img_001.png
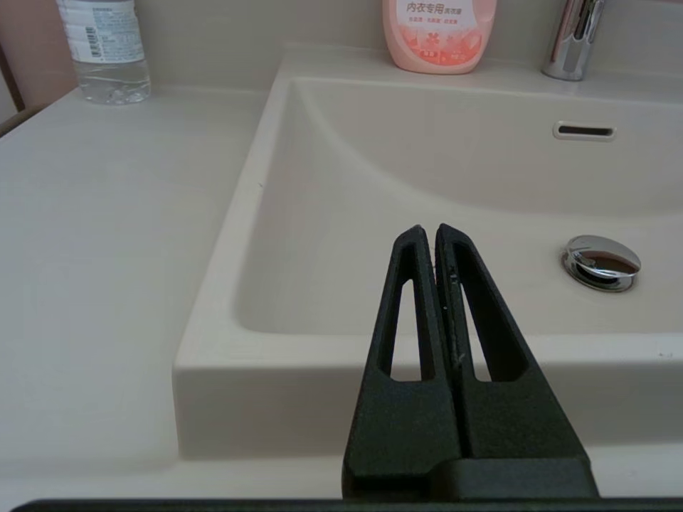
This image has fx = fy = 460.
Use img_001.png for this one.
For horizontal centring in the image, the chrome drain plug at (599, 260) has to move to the left.
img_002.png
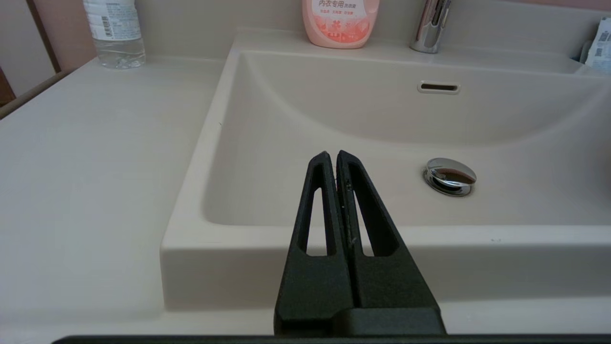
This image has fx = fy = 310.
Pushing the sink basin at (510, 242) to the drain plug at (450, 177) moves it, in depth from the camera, farther
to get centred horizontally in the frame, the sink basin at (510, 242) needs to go left.
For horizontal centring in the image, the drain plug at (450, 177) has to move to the left.
